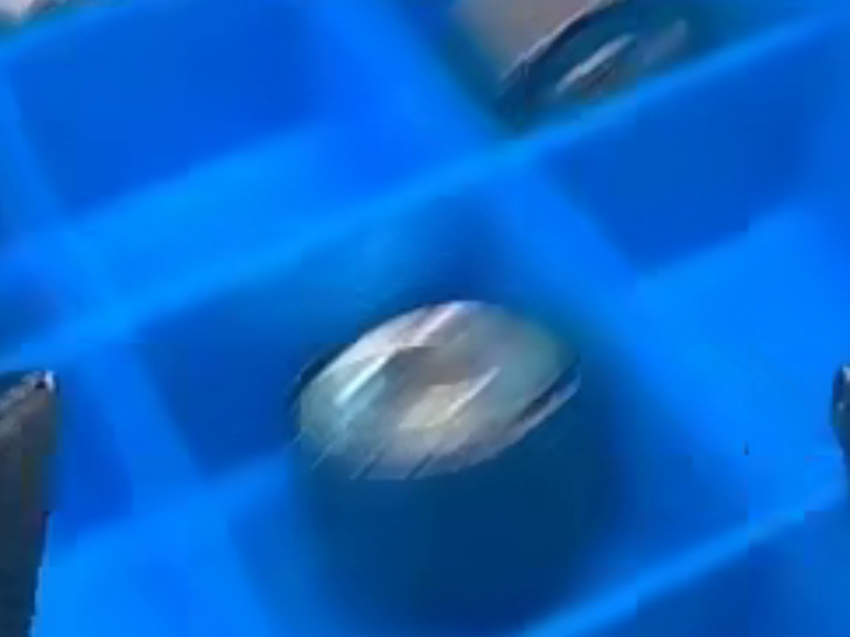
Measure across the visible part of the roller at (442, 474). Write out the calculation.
Actual size ≈ 3.4 cm
Opposite edges: (311, 518), (603, 421)
Size in the image = √((603 - 311)² + (518 - 421)²) = 308 px
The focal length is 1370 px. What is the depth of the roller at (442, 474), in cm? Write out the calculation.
Depth = focal length × actual size / size in the image = 1370 × 3.4 / 308 = 15.1 cm
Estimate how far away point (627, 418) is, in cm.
14.9
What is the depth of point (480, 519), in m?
0.149
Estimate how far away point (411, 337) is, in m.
0.159
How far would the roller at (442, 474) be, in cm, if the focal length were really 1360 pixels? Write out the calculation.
Depth = focal length × actual size / size in the image = 1360 × 3.4 / 308 = 15.0 cm
